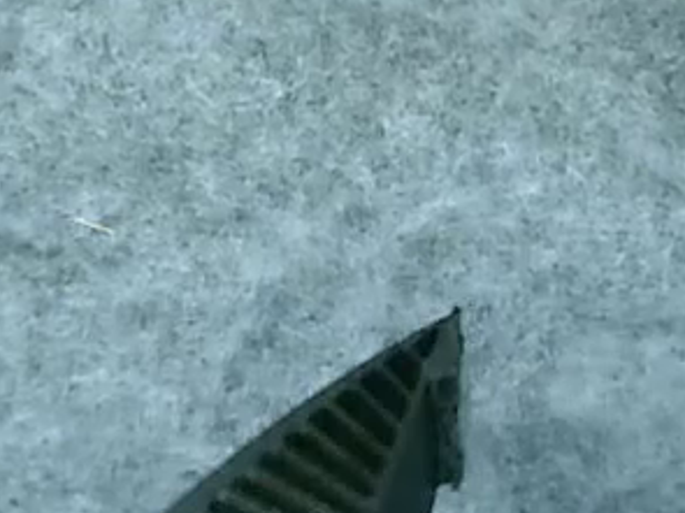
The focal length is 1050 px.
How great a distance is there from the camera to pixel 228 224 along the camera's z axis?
0.493ft

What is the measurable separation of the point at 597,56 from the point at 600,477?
55mm

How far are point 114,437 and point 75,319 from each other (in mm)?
18

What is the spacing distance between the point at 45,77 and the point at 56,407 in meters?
0.048

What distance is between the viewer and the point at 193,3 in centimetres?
15.2

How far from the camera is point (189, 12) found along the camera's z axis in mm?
152

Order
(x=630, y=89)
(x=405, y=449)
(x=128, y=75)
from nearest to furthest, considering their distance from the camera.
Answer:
(x=405, y=449) < (x=630, y=89) < (x=128, y=75)

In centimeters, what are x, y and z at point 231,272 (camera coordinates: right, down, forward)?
(-1.5, 0.2, 15.0)

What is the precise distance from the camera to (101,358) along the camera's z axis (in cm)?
15.7

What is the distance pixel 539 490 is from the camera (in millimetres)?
136

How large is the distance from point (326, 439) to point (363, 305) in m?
0.034

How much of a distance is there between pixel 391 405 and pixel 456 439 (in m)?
0.013

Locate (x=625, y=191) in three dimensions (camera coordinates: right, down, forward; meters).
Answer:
(0.036, -0.008, 0.132)

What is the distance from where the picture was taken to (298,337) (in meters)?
0.147

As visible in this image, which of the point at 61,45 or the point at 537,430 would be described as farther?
the point at 61,45

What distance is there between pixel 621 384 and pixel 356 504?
0.046 meters

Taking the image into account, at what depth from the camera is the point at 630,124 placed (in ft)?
0.432

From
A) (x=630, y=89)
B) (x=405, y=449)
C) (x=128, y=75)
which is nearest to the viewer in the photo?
(x=405, y=449)

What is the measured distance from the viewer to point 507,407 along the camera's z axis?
0.451 ft

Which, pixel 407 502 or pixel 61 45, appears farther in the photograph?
pixel 61 45

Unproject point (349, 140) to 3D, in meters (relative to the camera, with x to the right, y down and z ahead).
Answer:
(0.001, -0.016, 0.145)

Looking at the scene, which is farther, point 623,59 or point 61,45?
point 61,45

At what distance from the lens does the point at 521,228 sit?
5.38 inches
